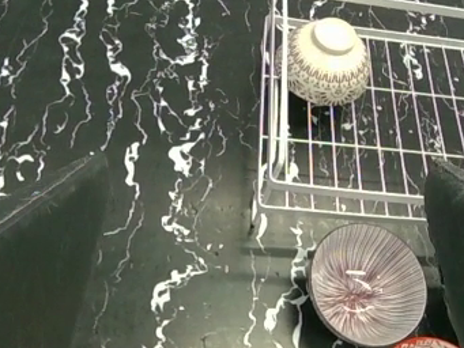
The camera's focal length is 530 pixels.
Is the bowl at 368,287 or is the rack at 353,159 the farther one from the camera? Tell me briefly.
The farther one is the rack.
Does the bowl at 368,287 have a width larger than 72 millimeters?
Yes.
